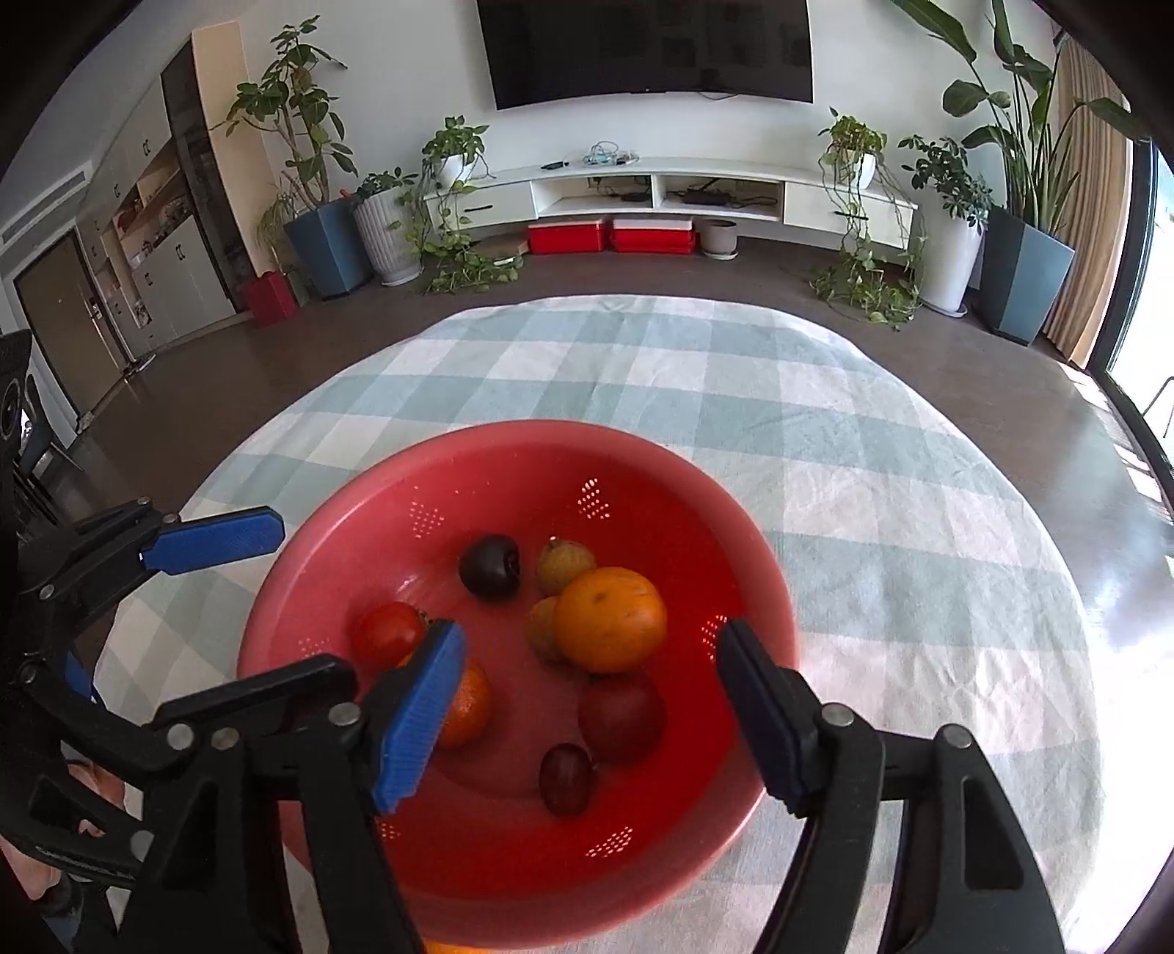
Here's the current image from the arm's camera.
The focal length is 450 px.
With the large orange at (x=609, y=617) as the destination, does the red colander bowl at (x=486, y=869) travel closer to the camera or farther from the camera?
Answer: Farther.
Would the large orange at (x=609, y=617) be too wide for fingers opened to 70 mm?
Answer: No.
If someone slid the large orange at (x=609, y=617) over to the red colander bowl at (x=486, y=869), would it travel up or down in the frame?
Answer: Down.
